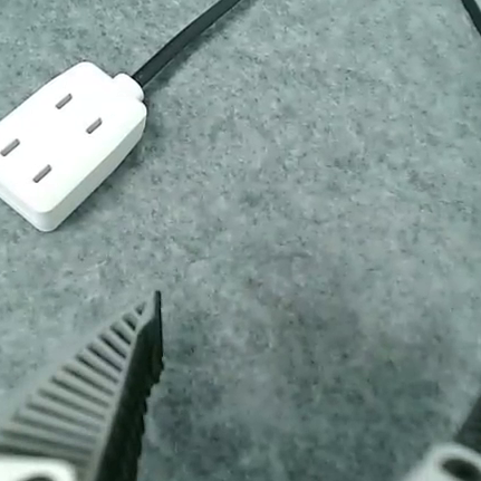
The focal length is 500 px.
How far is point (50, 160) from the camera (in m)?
0.13
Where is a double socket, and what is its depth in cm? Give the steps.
Pixel: (60, 141)
Edges: (2, 197), (126, 74)
Apparent size = √((126 − 2)² + (197 − 74)²) = 175 px
Actual size ≈ 4.7 cm
Distance from the camera = focal length × actual size / apparent size = 500 × 4.7 / 175 = 13.4 cm
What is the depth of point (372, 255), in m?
0.16
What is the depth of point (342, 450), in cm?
14.1
